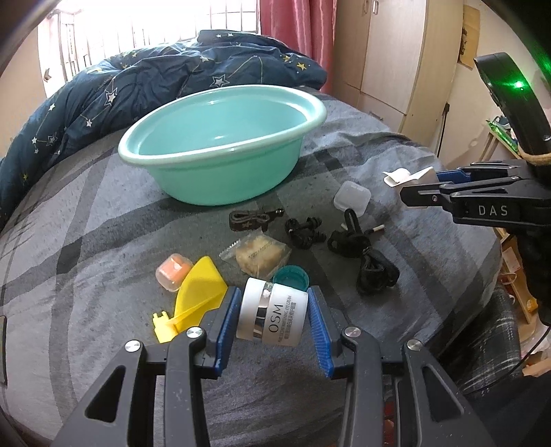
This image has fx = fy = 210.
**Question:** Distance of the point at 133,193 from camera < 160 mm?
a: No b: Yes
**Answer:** a: No

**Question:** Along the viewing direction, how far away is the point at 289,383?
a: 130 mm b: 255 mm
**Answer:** a: 130 mm

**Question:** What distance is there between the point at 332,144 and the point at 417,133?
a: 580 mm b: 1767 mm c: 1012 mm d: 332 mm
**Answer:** c: 1012 mm

